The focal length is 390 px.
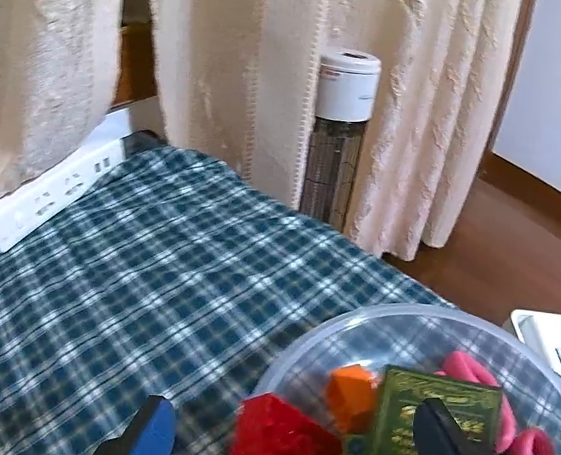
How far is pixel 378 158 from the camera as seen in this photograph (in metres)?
0.849

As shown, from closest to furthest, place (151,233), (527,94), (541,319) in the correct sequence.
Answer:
(151,233), (541,319), (527,94)

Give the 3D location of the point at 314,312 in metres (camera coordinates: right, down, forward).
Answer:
(0.025, 0.063, 0.282)

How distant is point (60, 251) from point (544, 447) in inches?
16.12

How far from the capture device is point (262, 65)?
1.556 ft

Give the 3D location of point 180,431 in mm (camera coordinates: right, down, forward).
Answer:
(-60, 117, 200)

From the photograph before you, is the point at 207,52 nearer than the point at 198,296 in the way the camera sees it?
No

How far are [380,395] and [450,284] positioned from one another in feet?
4.601

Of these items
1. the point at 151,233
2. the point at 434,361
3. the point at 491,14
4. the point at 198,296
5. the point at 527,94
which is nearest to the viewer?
the point at 434,361

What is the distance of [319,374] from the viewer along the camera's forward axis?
0.237 meters

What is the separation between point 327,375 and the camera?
237 millimetres

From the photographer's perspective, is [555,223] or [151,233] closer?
[151,233]

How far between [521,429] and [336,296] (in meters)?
0.175

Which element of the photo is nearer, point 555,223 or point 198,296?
point 198,296

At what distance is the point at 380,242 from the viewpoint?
1.300 metres

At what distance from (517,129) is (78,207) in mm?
2461

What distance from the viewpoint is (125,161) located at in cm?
42.5

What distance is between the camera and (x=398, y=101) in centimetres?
76.3

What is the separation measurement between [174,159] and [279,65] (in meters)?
0.177

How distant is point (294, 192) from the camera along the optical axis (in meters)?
0.589

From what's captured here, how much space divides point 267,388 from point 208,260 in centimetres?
14.9

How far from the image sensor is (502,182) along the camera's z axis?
226.1cm

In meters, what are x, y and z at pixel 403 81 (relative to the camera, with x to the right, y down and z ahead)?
(0.245, -0.308, 0.737)
